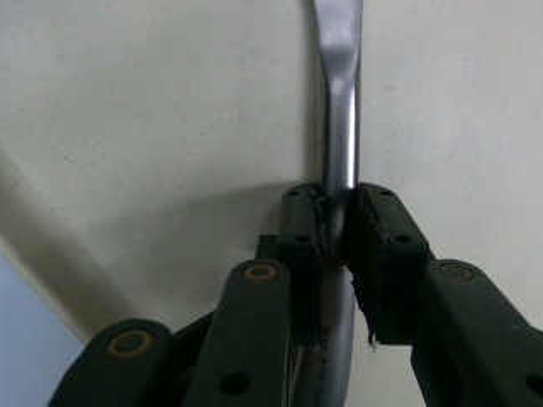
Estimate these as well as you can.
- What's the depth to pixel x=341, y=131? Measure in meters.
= 0.088
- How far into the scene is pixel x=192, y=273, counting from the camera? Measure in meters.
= 0.107
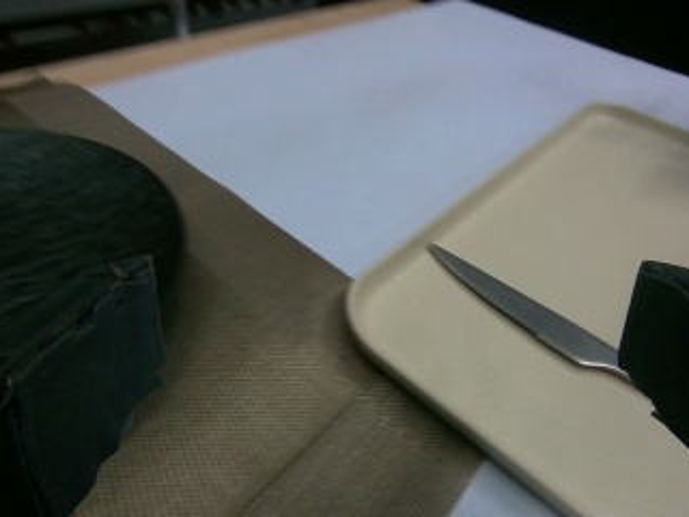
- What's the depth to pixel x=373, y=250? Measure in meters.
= 0.258
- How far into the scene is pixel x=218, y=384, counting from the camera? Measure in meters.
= 0.185
